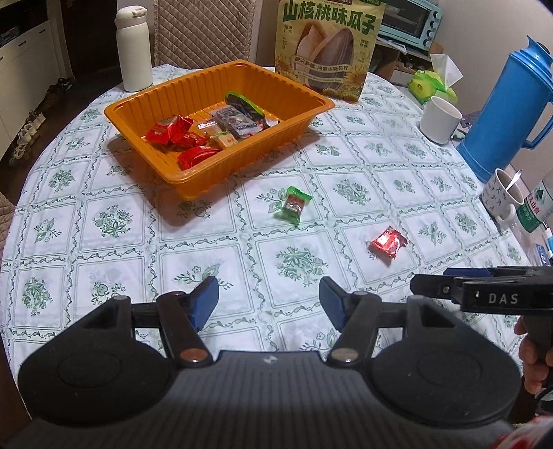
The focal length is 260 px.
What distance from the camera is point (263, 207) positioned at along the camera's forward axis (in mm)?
300

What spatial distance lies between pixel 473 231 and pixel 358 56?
0.385 meters

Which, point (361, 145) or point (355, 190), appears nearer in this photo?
point (355, 190)

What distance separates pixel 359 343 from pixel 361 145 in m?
0.398

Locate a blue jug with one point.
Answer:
(508,107)

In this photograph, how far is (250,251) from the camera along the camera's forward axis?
264mm

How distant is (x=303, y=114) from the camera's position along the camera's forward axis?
31.6 centimetres

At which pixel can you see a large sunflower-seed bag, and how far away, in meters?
(328, 45), 0.400 meters

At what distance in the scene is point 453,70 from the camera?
50.0cm

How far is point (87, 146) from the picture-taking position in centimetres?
33.1

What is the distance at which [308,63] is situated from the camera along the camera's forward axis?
443mm

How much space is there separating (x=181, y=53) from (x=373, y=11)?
2.953ft

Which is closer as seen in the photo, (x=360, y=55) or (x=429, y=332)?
(x=429, y=332)

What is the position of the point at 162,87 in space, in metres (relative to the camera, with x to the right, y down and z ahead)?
(-0.165, -0.202, 0.334)

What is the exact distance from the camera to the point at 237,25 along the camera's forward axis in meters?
0.887

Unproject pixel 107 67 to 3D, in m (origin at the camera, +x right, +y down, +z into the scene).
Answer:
(-1.822, -1.692, 2.094)

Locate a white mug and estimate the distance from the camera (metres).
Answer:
(441, 119), 0.422 metres

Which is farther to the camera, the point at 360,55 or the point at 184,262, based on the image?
the point at 360,55

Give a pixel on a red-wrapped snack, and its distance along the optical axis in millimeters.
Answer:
(387, 244), 275 millimeters

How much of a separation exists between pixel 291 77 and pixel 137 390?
55.8 cm

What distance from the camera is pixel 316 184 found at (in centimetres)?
33.2

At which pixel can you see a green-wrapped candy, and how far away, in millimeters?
[293,204], 290 millimeters

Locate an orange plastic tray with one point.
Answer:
[277, 133]
